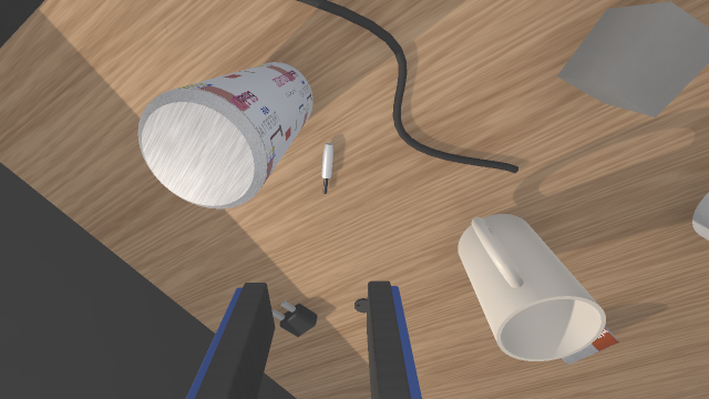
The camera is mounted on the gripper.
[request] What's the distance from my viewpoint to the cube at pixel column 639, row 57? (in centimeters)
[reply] In camera coordinates, the cube at pixel column 639, row 57 has a depth of 16.9 centimeters.
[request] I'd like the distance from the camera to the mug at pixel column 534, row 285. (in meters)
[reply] The mug at pixel column 534, row 285 is at a depth of 0.205 meters.
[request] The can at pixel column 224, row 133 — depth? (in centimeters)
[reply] Looking through the camera, the can at pixel column 224, row 133 is about 11.1 centimeters away.
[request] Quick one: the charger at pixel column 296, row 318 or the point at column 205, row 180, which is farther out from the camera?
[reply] Between the point at column 205, row 180 and the charger at pixel column 296, row 318, the object deeper in the scene is the charger at pixel column 296, row 318.
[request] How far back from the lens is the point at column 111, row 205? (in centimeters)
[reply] The point at column 111, row 205 lies at roughly 29.0 centimeters from the camera.
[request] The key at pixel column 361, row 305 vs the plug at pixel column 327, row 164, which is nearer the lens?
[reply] Between the plug at pixel column 327, row 164 and the key at pixel column 361, row 305, the nearer to the camera turns out to be the plug.
